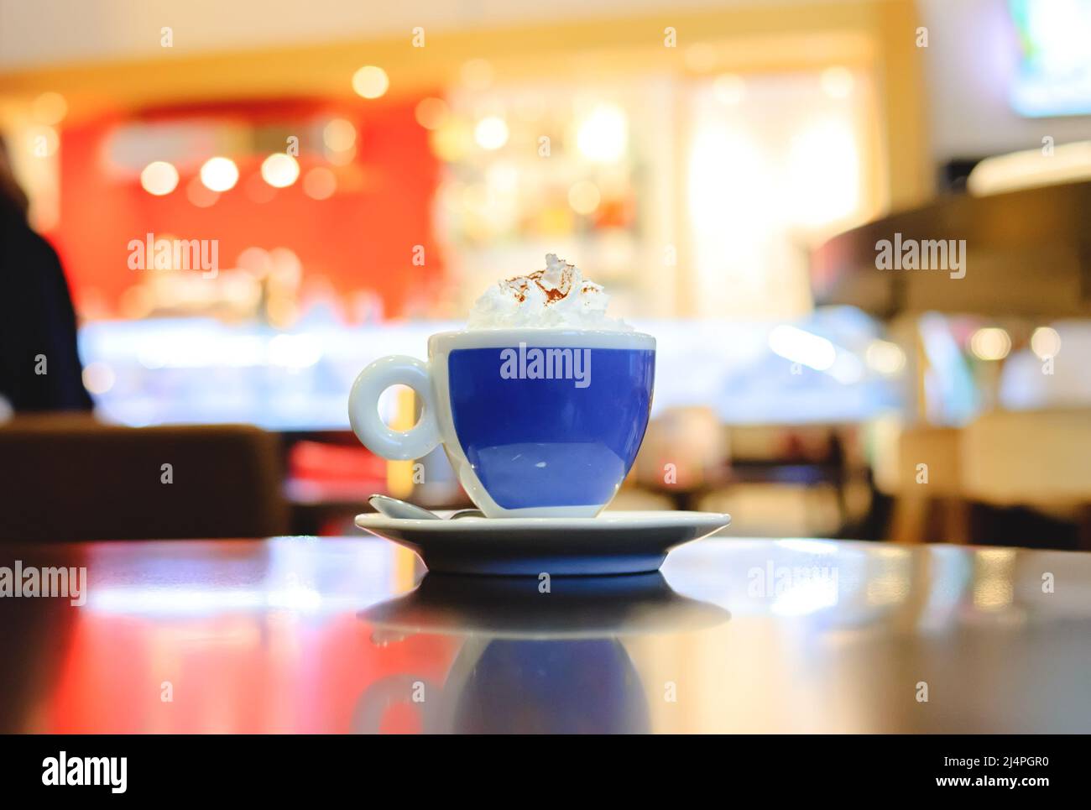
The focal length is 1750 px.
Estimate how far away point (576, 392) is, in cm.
63.4
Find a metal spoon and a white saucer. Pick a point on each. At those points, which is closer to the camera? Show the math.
Metal spoon: pixel (414, 510), depth ≈ 64.5 cm
White saucer: pixel (545, 540), depth ≈ 58.2 cm
Compare the depths: 58.2 < 64.5
Answer: white saucer
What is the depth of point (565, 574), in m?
0.60
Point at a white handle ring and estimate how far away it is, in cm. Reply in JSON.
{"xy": [370, 409], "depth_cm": 65.1}
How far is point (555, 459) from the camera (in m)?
0.64
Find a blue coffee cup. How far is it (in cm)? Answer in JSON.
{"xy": [520, 414], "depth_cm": 63.4}
